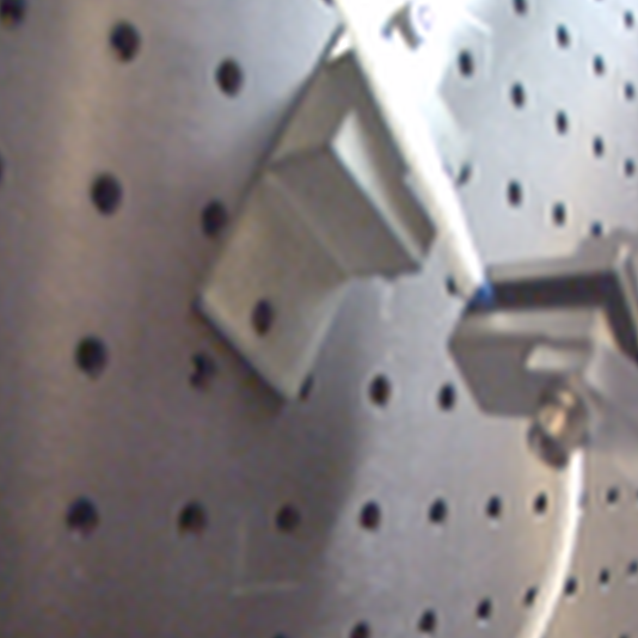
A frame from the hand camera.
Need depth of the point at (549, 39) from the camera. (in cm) 20.7
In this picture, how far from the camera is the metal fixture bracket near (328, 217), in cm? 14.1
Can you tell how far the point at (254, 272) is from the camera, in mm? 141
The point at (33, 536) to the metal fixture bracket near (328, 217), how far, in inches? 3.2
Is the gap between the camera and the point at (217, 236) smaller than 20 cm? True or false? true
